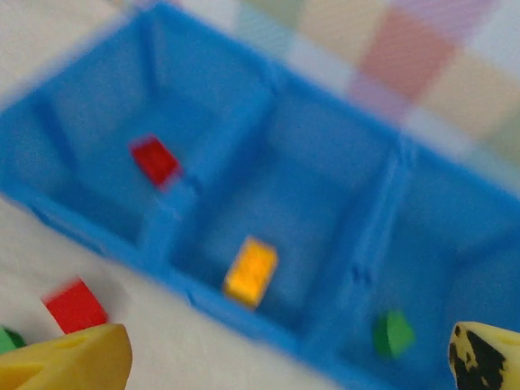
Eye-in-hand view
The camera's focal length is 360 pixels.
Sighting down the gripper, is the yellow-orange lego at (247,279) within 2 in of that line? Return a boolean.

false

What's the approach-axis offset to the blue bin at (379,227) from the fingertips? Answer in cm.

19.0

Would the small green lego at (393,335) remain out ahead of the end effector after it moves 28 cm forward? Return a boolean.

false

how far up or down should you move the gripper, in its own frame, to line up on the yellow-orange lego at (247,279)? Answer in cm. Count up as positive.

-12.6

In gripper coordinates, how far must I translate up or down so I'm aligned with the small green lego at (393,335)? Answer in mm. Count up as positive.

-186

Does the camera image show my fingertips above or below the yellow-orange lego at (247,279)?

below

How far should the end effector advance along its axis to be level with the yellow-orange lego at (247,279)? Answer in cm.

19.0

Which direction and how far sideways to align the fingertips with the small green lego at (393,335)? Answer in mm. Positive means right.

+102

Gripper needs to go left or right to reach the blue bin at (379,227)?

right

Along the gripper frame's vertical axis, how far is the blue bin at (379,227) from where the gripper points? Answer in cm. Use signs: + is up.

-7.2

